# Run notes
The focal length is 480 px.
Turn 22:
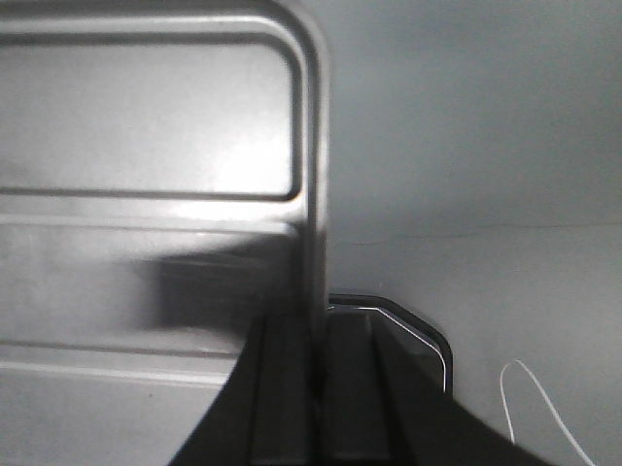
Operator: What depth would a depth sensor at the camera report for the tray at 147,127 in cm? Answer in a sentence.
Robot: The estimated depth of the tray at 147,127 from the camera is 13.0 cm.
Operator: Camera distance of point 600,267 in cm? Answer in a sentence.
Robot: The distance from the camera to point 600,267 is 99.7 cm.
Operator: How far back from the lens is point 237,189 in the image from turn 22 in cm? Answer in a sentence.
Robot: Seen from the camera, point 237,189 in the image from turn 22 lies at a depth of 13.1 cm.
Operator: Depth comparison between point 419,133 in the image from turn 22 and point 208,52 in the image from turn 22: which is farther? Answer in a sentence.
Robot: As for point 419,133 in the image from turn 22 and point 208,52 in the image from turn 22, the farther away is point 419,133 in the image from turn 22.
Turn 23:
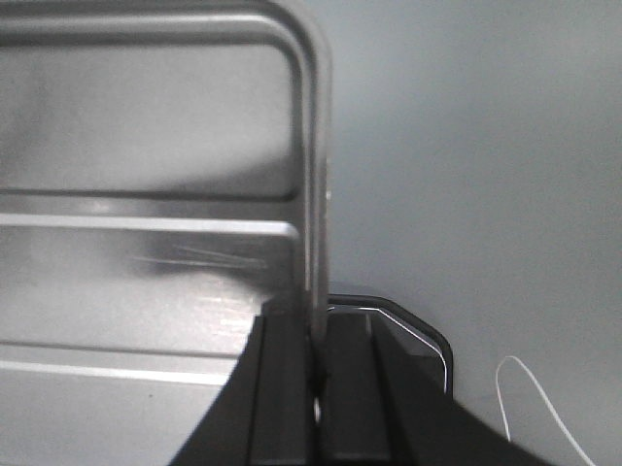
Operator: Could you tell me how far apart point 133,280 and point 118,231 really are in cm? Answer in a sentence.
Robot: A straight line from point 133,280 to point 118,231 would be 1.6 cm long.
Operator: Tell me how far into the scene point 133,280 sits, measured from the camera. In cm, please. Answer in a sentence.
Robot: Along the camera's viewing axis, point 133,280 is 14.7 cm out.
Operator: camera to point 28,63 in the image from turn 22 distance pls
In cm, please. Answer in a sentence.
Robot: From the look of it, point 28,63 in the image from turn 22 is 13.0 cm from the camera.
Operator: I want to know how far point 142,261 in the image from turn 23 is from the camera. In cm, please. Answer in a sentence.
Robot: The estimated depth of point 142,261 in the image from turn 23 from the camera is 14.5 cm.
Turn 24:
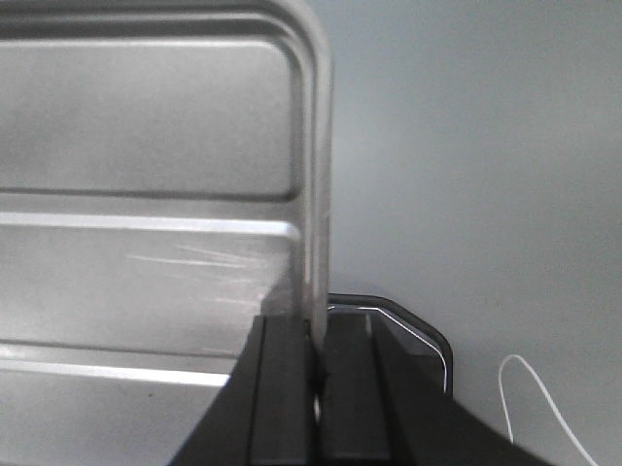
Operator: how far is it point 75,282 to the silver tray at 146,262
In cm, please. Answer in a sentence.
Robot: Measured in 3D, the distance from point 75,282 to the silver tray at 146,262 is 2.3 cm.
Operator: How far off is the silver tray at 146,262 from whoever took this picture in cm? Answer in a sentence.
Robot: The silver tray at 146,262 is at a depth of 13.8 cm.
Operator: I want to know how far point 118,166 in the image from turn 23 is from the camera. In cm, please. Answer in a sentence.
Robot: The depth of point 118,166 in the image from turn 23 is 13.6 cm.
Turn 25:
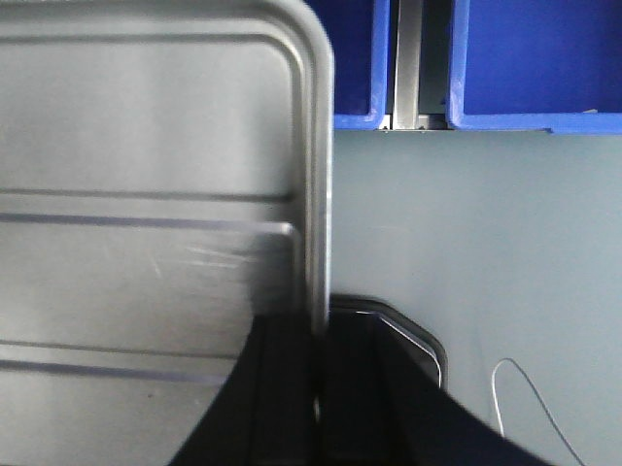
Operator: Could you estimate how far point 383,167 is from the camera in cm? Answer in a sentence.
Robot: Relative to the camera, point 383,167 sits at a depth of 115.9 cm.
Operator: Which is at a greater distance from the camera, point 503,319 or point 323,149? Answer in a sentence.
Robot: Between point 503,319 and point 323,149, the one lying at greater depth is point 503,319.
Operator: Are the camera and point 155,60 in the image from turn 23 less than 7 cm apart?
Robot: No
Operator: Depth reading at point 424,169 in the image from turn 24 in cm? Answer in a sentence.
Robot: The distance between the lens and point 424,169 in the image from turn 24 is 91.2 cm.
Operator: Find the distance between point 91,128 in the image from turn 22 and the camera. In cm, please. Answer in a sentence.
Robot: Looking through the camera, point 91,128 in the image from turn 22 is about 13.2 cm away.
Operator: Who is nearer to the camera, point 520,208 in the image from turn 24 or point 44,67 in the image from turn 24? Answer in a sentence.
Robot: Comparing point 520,208 in the image from turn 24 and point 44,67 in the image from turn 24, the smaller distance from the camera belongs to point 44,67 in the image from turn 24.
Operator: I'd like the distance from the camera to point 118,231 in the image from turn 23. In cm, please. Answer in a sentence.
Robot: Measured from the camera, point 118,231 in the image from turn 23 is 14.2 cm away.
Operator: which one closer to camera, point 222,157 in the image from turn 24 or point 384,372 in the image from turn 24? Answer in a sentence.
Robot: Out of point 222,157 in the image from turn 24 and point 384,372 in the image from turn 24, closest to the camera is point 384,372 in the image from turn 24.
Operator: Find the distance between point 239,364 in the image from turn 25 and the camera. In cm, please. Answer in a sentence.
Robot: Point 239,364 in the image from turn 25 lies at roughly 9.6 cm from the camera.
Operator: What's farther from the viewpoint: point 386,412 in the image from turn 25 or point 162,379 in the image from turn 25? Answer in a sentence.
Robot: Given point 386,412 in the image from turn 25 and point 162,379 in the image from turn 25, the farther one from the lens is point 162,379 in the image from turn 25.
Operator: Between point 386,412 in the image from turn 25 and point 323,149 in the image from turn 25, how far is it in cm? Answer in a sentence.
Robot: The estimated distance from point 386,412 in the image from turn 25 to point 323,149 in the image from turn 25 is 6.3 cm.
